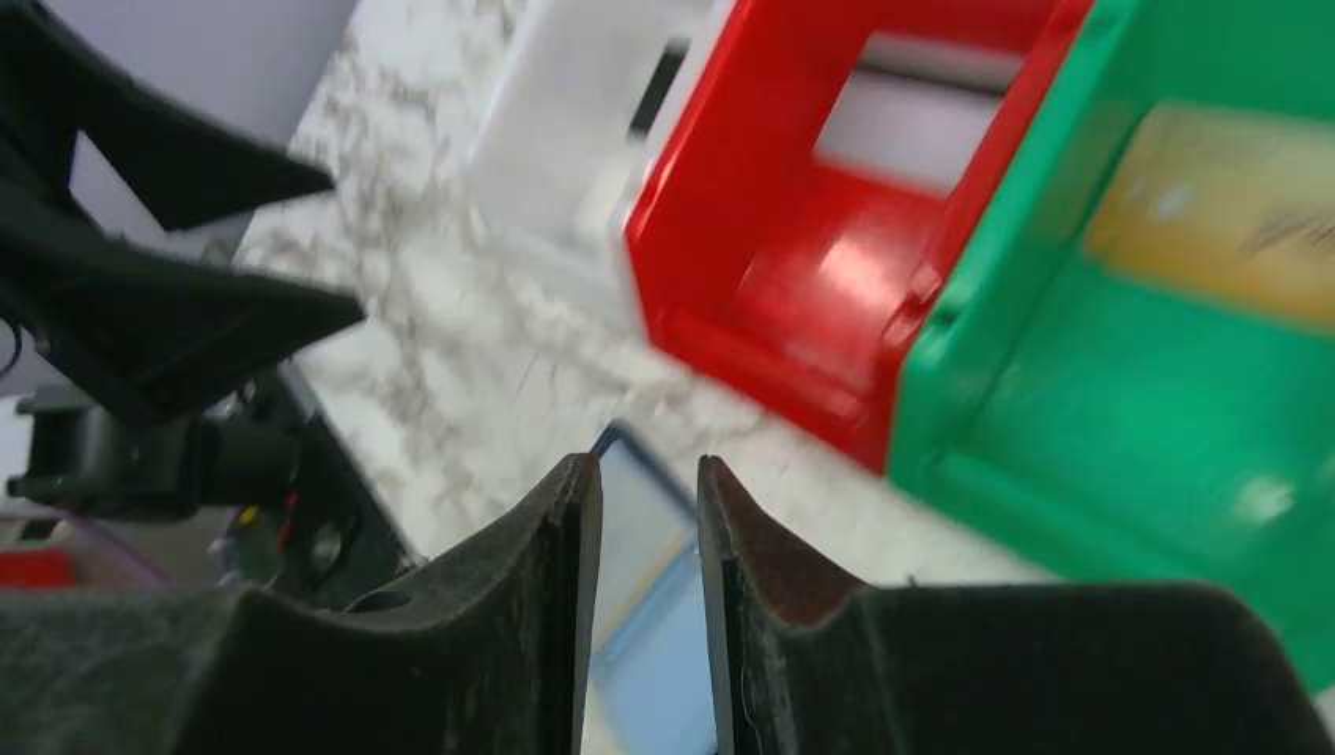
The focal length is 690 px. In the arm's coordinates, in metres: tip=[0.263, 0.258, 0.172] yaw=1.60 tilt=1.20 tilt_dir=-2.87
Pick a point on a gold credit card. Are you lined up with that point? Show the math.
Gold credit card: at (1211, 224)
Where the gripper would land if it went straight down: (864, 510)
Gap right in the picture: about 0.128 m
Gap up in the picture: about 0.087 m
Picture right, in the arm's axes = (cos(yaw), sin(yaw)) = (cos(1.60), sin(1.60)) = (-0.029, 1.000)
Picture up, in the arm's axes = (-sin(yaw), cos(yaw)) = (-1.000, -0.029)
Move = gap right * picture right + gap up * picture up = 0.128 * (-0.029, 1.000) + 0.087 * (-1.000, -0.029) = (-0.091, 0.125) m
Target = tip + move = (0.263, 0.258) + (-0.091, 0.125) = (0.172, 0.383) m
Length of the move = sqrt((-0.091)^2 + 0.125^2) = 0.155 m
Lined up (within 0.02 m)? 0.155 >= 0.02, so no
